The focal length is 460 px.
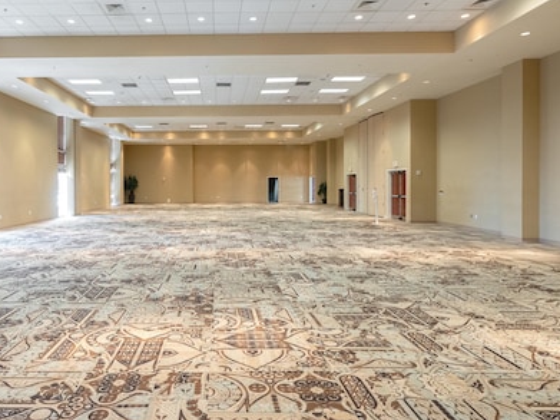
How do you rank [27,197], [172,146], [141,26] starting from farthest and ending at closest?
[172,146]
[27,197]
[141,26]

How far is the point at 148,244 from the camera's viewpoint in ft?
33.4

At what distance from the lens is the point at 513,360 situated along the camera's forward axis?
3779mm

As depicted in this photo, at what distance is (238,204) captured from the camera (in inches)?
1251

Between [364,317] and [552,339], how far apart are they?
1.52 m

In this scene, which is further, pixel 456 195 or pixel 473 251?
pixel 456 195

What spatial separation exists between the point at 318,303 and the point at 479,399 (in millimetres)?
2392

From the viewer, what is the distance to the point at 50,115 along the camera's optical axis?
1726 centimetres

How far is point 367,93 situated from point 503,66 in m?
5.31

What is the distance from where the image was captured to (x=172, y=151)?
32.6 m

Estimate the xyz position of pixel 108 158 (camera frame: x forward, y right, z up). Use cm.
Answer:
(2653, -1035, 310)

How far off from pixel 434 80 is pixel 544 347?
11462 millimetres

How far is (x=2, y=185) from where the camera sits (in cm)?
1327

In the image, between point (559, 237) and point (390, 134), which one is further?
point (390, 134)

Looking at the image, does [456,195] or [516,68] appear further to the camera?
[456,195]

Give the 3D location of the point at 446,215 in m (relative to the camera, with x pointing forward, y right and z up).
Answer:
(16.85, 5.54, -0.18)

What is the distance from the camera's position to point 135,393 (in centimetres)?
283

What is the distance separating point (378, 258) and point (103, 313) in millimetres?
5459

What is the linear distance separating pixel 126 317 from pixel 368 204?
18.3 metres

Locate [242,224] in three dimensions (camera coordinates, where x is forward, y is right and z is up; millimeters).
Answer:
(15814, -1321, -486)

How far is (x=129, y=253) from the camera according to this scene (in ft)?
29.0

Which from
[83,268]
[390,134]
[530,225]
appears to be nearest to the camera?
[83,268]

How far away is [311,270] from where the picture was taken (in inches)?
293
